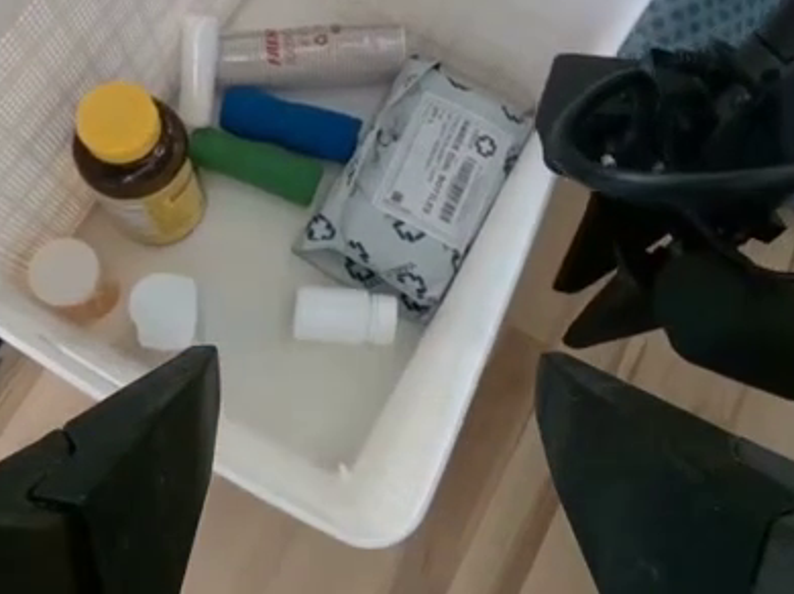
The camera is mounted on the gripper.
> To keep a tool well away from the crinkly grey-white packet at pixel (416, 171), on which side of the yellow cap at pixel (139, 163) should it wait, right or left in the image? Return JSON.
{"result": "left"}
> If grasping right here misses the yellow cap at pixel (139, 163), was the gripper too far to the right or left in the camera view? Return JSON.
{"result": "right"}
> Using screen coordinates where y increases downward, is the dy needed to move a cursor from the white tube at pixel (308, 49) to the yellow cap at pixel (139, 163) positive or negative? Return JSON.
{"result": "positive"}
